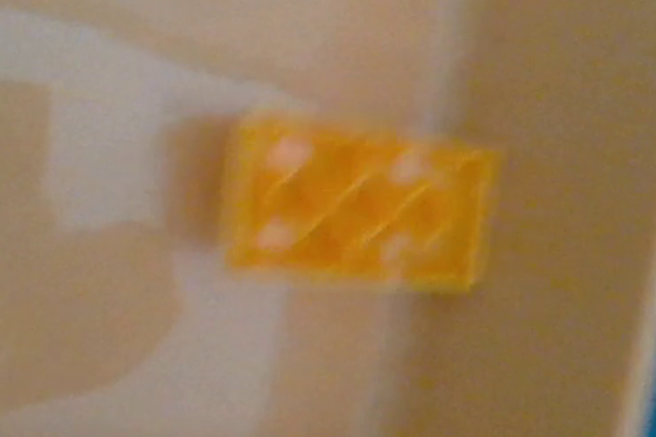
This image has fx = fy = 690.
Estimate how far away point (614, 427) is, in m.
0.127
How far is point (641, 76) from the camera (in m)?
0.127
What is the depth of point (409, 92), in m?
0.170
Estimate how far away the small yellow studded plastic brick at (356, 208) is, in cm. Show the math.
True size: about 3.0 cm
Edge pixels: (346, 280), (367, 131)
Size in the image = sqrt((367 - 346)^2 + (280 - 131)^2) = 150 px
Depth = focal length * true size / size in the image = 690 * 3.0 / 150 = 13.8 cm
